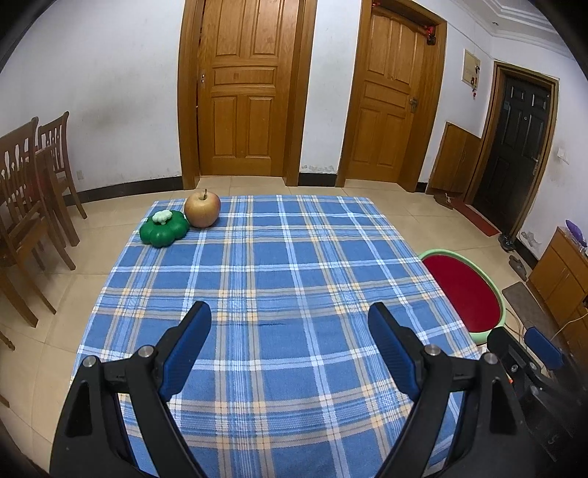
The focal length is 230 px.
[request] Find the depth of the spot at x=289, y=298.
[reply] 29.3 centimeters
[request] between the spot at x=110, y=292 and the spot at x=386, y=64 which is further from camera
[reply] the spot at x=386, y=64
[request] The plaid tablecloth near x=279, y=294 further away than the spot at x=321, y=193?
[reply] no
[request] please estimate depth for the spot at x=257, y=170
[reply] 200.7 centimeters
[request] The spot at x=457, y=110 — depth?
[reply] 161.8 centimeters
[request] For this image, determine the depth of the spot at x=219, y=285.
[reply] 29.9 centimeters
